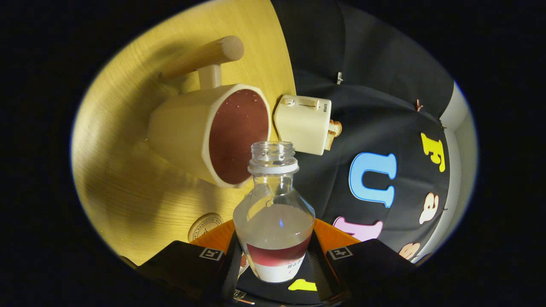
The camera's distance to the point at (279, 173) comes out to 8.8 cm.
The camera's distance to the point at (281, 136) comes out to 44.9 cm.
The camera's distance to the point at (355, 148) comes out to 68.1 cm.
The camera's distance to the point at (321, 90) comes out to 89.5 cm.
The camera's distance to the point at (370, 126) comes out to 71.3 cm.
